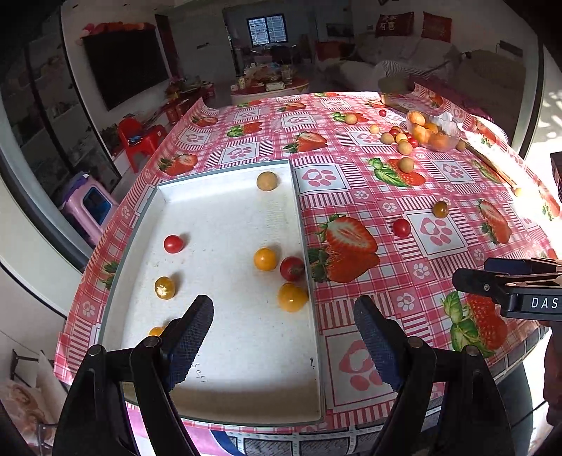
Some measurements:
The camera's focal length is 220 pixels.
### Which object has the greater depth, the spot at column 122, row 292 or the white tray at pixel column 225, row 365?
The spot at column 122, row 292

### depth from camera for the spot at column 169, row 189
29.6 cm

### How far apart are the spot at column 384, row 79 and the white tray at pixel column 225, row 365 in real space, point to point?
176.1 cm

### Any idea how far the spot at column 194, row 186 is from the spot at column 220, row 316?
20.1 cm

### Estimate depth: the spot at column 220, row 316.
18.4 cm

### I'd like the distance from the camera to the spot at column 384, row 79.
111.4 cm

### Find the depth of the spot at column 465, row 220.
21.7 cm

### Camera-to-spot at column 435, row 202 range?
24.4 cm

